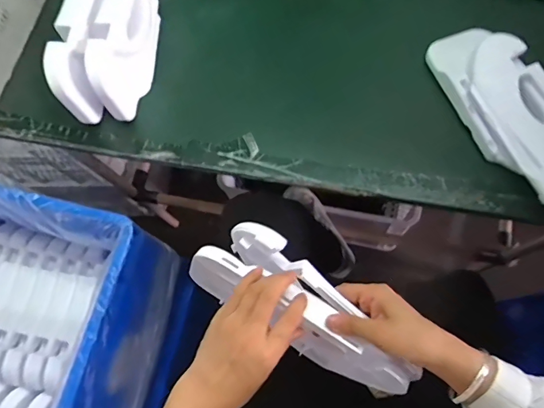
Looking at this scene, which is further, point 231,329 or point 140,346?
point 140,346

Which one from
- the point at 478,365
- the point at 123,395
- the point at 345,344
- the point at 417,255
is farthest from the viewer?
the point at 417,255

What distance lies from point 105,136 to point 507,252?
2.818 ft

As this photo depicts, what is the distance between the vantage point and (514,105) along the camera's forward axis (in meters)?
0.580

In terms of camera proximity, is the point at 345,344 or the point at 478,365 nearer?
the point at 478,365

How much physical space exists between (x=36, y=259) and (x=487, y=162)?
2.591 feet

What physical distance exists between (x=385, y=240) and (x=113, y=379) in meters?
0.758

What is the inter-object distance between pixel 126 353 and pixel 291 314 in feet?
1.472

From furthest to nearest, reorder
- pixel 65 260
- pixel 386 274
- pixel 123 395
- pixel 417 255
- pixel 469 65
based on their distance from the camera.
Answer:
pixel 386 274 → pixel 417 255 → pixel 65 260 → pixel 123 395 → pixel 469 65

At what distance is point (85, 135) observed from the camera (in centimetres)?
65.1

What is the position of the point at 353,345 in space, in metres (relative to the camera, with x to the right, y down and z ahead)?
(0.084, 0.144, 0.410)

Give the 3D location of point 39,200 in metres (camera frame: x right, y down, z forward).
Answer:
(-0.361, -0.005, 0.663)

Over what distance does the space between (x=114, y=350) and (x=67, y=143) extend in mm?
335

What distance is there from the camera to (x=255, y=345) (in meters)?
0.370

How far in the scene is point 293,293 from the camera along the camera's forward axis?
41.9 centimetres

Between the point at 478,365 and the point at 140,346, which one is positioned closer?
the point at 478,365

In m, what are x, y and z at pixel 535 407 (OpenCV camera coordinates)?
(0.242, 0.187, 0.360)

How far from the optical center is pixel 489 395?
373 mm

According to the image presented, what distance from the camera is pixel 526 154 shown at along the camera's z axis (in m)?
0.542

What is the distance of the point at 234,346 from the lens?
37.5cm

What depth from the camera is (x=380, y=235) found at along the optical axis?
1102 mm

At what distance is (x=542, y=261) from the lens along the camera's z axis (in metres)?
1.203

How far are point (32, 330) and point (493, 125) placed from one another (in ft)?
2.724
